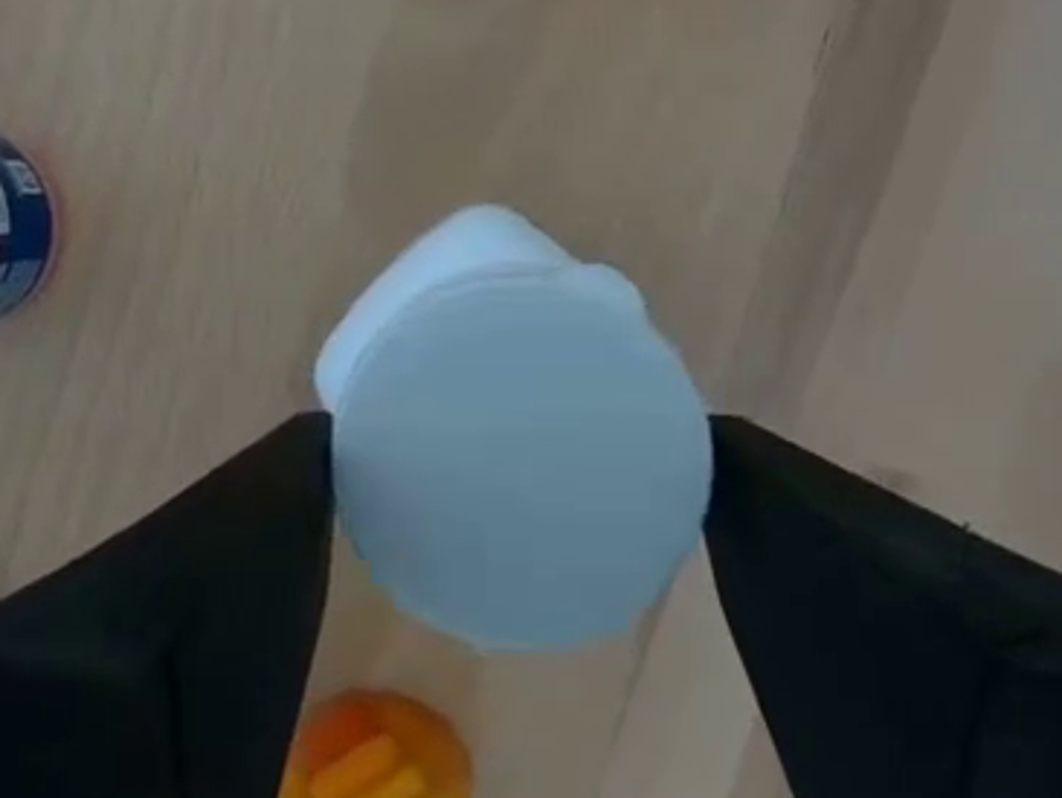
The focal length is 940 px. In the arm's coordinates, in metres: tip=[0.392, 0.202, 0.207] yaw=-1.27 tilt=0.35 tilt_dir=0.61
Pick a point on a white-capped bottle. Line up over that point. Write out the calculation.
White-capped bottle: at (517, 454)
Where the gripper would land: (534, 466)
Offset right in the picture ≈ -0.001 m
Offset up in the picture ≈ 0.004 m
Picture right, in the arm's axes = (cos(yaw), sin(yaw)) = (cos(-1.27), sin(-1.27)) = (0.296, -0.955)
Picture up, in the arm's axes = (-sin(yaw), cos(yaw)) = (0.955, 0.296)
Move = offset right × picture right + offset up × picture up = -0.001 × (0.296, -0.955) + 0.004 × (0.955, 0.296) = (0.004, 0.002) m
Goal = tip + move = (0.392, 0.202) + (0.004, 0.002) = (0.396, 0.204) m
Distance to move = √(0.004² + 0.002²) = 0.004 m
Lined up before the move (within 0.02 m)? 0.004 < 0.02, so yes
